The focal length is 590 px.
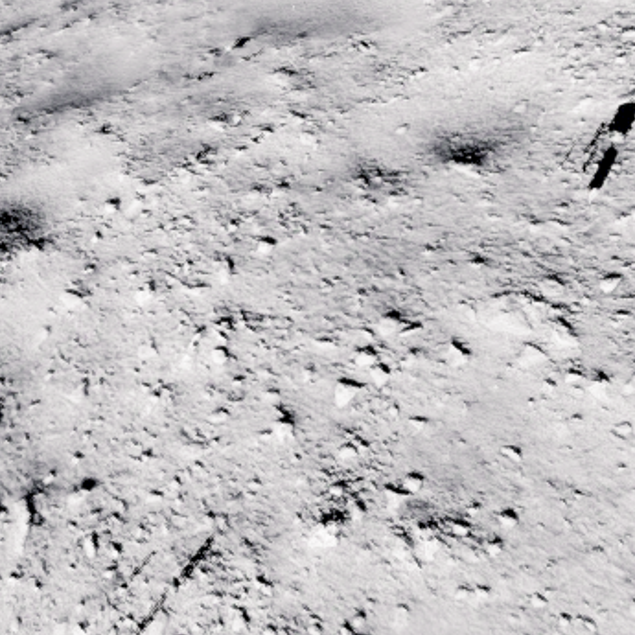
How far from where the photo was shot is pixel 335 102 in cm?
279

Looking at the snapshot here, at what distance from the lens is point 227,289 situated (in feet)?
7.64

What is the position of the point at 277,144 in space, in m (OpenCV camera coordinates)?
(-0.20, -0.83, 2.72)

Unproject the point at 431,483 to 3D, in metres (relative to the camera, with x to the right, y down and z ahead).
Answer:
(0.32, 0.46, 1.74)

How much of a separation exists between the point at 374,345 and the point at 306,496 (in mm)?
533

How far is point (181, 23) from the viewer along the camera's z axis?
389 centimetres

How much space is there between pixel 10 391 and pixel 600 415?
2130mm

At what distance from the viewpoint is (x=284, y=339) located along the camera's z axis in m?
2.13

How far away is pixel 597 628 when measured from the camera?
1.49 m

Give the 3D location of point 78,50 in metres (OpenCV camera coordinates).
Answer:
(-1.82, -2.03, 4.19)

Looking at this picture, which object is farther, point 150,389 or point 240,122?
point 240,122

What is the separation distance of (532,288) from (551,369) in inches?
11.8

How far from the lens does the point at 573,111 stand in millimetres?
2382

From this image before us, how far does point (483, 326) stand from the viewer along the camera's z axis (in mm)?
1969

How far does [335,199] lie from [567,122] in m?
0.98

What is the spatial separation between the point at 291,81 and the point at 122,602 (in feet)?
7.93

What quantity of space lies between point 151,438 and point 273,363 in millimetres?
493

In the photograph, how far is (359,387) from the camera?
196 cm

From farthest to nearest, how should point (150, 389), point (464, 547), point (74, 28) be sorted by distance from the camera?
point (74, 28) > point (150, 389) > point (464, 547)

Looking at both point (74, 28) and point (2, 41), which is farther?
point (2, 41)

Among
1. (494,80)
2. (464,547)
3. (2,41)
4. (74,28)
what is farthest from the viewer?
(2,41)

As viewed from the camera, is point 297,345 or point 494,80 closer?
point 297,345

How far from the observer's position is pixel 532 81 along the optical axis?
98.1 inches
